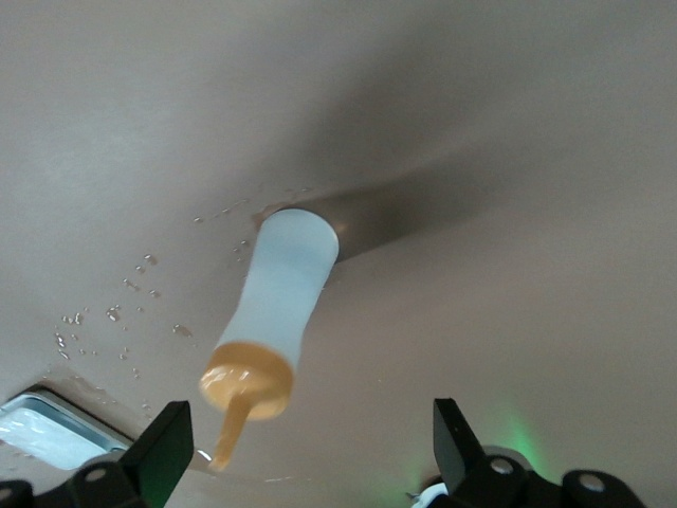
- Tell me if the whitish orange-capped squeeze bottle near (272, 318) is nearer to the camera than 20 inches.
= Yep
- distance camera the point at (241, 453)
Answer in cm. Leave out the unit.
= 63.7
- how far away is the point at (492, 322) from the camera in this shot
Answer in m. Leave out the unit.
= 0.394
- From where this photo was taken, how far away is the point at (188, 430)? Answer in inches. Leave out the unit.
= 5.8
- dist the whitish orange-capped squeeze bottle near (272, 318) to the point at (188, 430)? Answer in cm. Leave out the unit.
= 11.5
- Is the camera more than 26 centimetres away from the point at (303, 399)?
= Yep
